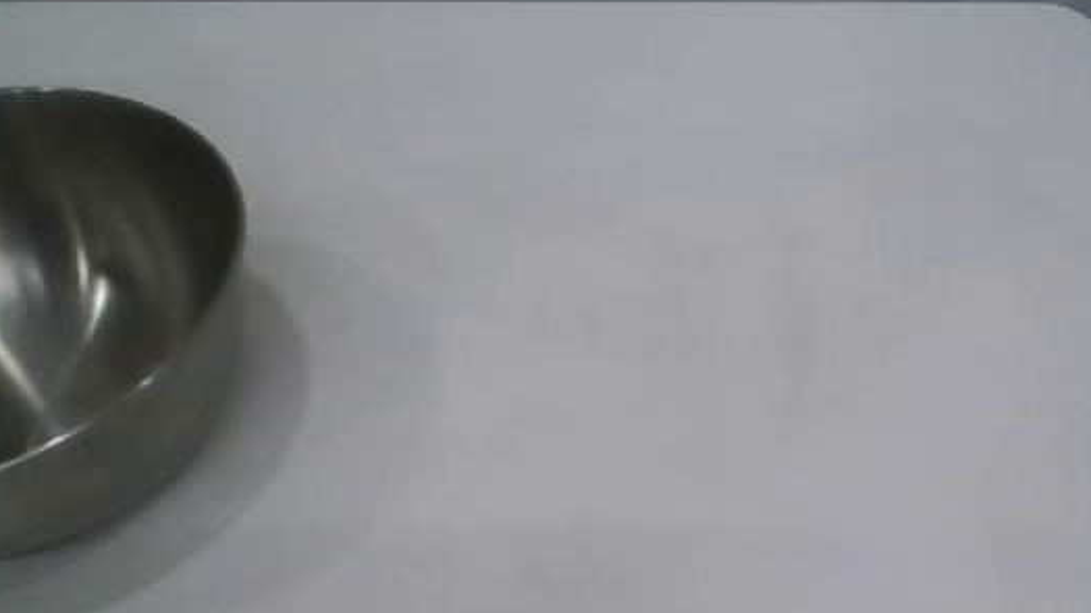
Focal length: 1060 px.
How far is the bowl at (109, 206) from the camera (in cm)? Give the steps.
Real size ≈ 10.4 cm
Edge pixels: (111, 96), (111, 518)
Size in the image = 518 − 96 = 422 px
Distance from the camera = focal length × real size ÷ size in the image = 1060 × 10.4 ÷ 422 = 26.1 cm
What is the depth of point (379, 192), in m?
0.342
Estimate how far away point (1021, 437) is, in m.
0.272
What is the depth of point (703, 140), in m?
0.357
